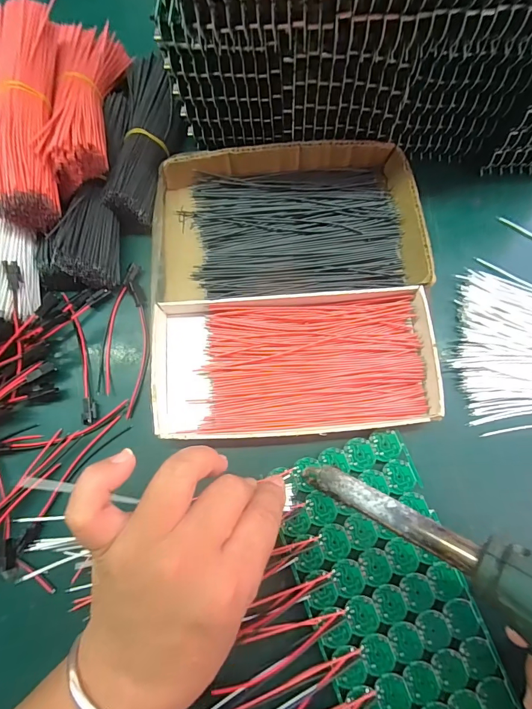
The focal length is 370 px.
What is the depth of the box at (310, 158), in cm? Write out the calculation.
Edges: (151, 229), (423, 210)
Actual size ~ 20.3 cm
Size in pixels = sqrt((423 - 151)**2 + (229 - 210)**2) = 273 px
Depth = focal length * actual size / size in pixels = 370 * 20.3 / 273 = 27.5 cm
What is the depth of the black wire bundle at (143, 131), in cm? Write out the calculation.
Edges: (152, 53), (147, 228)
Actual size ~ 13.5 cm
Size in pixels = sqrt((152 - 147)**2 + (228 - 53)**2) = 175 px
Depth = focal length * actual size / size in pixels = 370 * 13.5 / 175 = 28.5 cm
